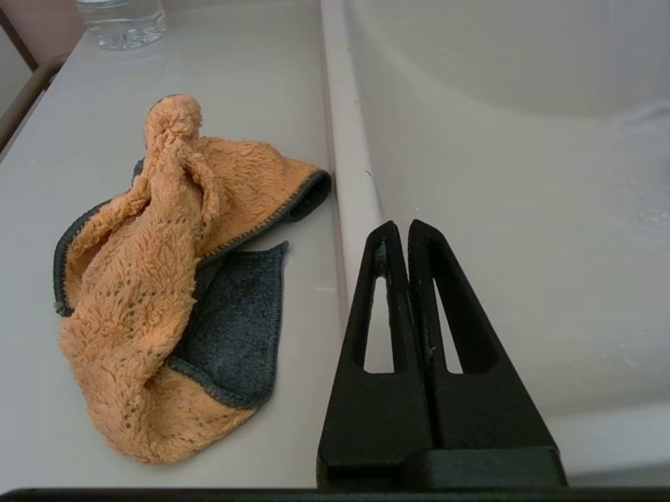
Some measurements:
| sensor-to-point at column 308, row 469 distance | 6.8 inches. |
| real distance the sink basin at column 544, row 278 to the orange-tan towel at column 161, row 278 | 8.3 inches. |
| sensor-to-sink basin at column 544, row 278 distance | 10.4 inches. |
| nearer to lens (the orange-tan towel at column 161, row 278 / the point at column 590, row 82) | The orange-tan towel at column 161, row 278. |
